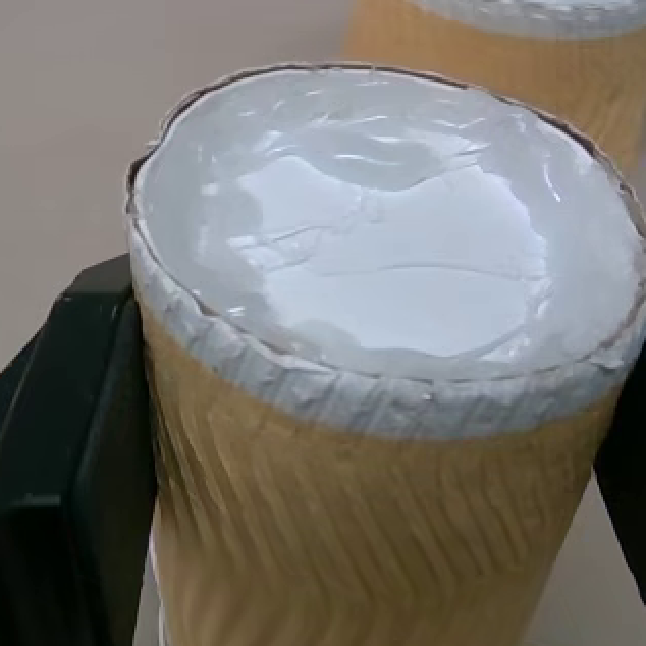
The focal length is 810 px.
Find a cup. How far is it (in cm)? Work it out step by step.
Position in the image: (398, 272)
Opposite edges: (152, 388), (627, 374)
Size in the image = sqrt((627 - 152)^2 + (388 - 374)^2) = 475 px
Physical size ≈ 4.3 cm
Distance from the camera = focal length * physical size / size in the image = 810 * 4.3 / 475 = 7.3 cm
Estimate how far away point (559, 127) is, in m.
0.09
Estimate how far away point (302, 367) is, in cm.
6.2
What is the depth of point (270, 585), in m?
0.07
